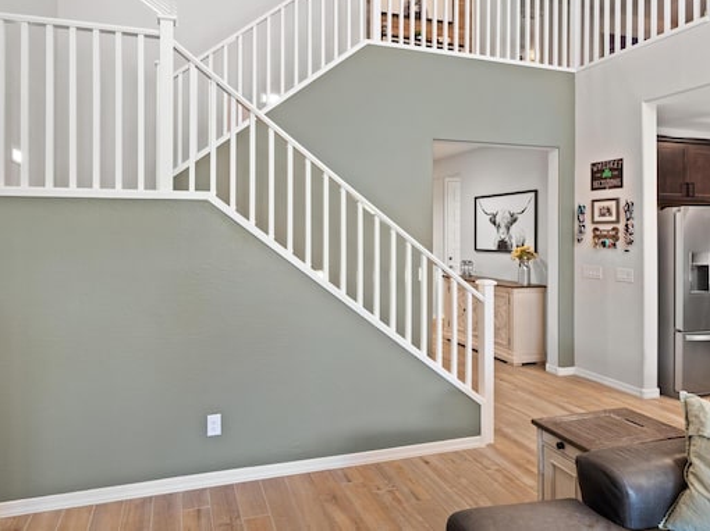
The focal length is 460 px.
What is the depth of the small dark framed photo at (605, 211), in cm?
434.8
